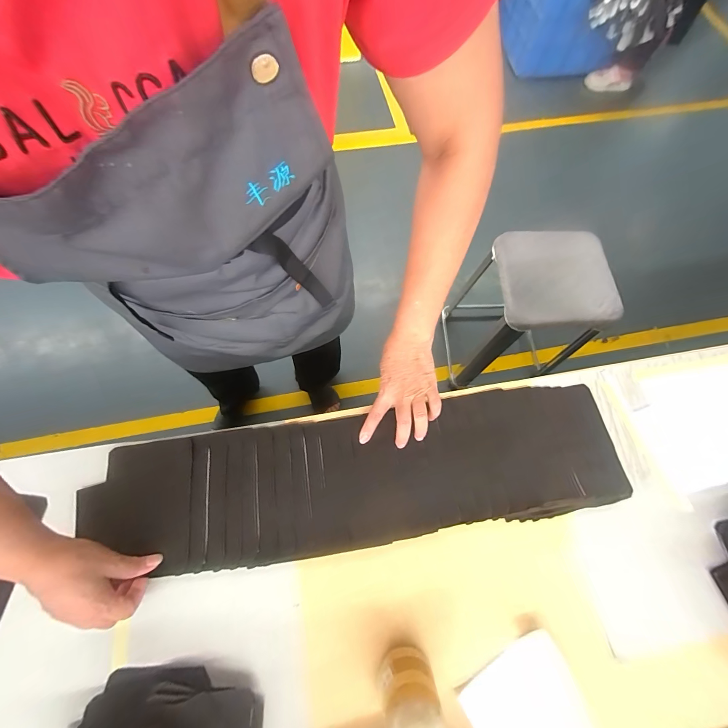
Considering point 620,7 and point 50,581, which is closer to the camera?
point 50,581

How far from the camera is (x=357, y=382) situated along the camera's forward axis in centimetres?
122.3

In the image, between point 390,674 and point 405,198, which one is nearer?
point 390,674

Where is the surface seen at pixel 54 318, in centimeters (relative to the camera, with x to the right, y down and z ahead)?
(-121.4, -17.9, 124.5)

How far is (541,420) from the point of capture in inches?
18.84

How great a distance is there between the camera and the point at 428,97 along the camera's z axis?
0.27 meters

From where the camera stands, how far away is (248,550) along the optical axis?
1.354ft

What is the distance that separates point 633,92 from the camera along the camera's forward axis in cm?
184.7

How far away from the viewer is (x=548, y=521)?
440 mm

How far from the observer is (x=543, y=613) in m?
0.41

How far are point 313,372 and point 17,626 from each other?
2.891 feet

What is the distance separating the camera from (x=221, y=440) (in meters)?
0.46

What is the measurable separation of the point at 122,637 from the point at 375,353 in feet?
3.36

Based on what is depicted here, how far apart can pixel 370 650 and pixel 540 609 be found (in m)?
0.22

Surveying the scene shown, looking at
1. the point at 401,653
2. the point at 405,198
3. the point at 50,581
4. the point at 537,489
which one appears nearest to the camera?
the point at 50,581

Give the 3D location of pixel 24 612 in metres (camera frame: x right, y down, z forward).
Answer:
(-0.437, 0.319, 0.410)

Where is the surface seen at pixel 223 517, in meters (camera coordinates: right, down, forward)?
(-0.188, 0.206, 0.427)

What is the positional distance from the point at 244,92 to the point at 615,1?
2268 millimetres

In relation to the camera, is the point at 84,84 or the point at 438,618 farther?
the point at 438,618

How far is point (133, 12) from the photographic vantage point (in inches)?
5.40

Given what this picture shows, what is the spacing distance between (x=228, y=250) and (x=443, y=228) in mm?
214

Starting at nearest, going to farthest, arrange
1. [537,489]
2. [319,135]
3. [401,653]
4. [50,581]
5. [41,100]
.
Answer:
[41,100] < [319,135] < [50,581] < [401,653] < [537,489]

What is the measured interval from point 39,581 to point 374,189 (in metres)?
1.49
